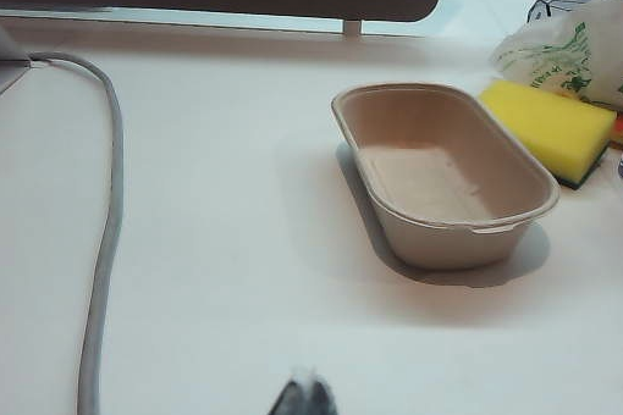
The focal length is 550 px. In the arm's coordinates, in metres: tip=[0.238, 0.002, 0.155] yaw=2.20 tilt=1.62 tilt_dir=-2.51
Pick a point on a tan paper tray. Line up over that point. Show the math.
Tan paper tray: pixel (437, 172)
Going straight down, the gripper lands: below the picture
Error right in the picture ≈ 0.064 m
Error up in the picture ≈ 0.309 m
Picture right, in the arm's axes = (cos(yaw), sin(yaw)) = (cos(2.20), sin(2.20)) = (-0.589, 0.808)
Picture up, in the arm's axes = (-sin(yaw), cos(yaw)) = (-0.808, -0.589)
Move = error right · picture right + error up · picture up = 0.064 · (-0.589, 0.808) + 0.309 · (-0.808, -0.589) = (-0.287, -0.130) m
Goal = tip + move = (0.238, 0.002) + (-0.287, -0.130) = (-0.049, -0.128) m
Distance to move = √((-0.287)² + (-0.130)²) = 0.315 m
Lined up already (within 0.02 m)? 0.315 ≥ 0.02, so no
